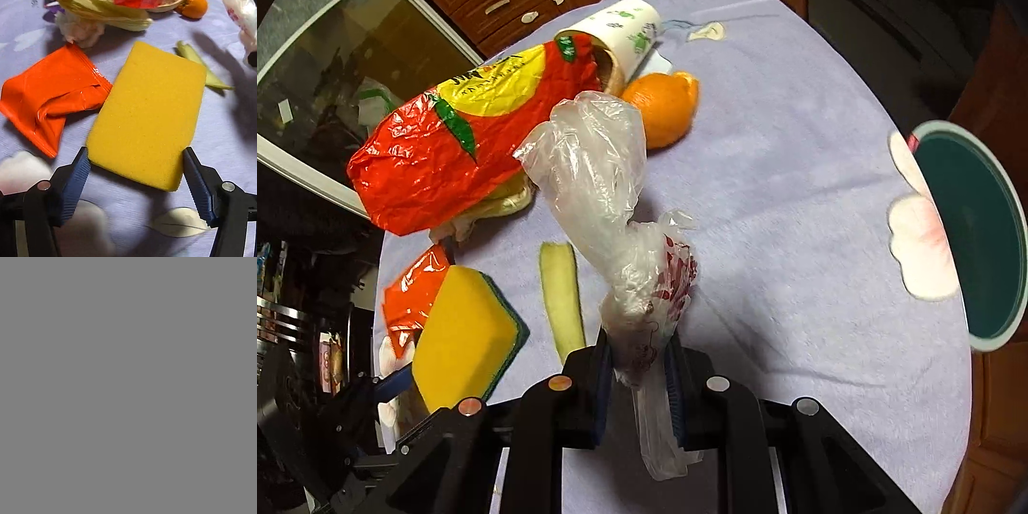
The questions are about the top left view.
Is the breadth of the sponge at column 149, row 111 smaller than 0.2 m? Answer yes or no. yes
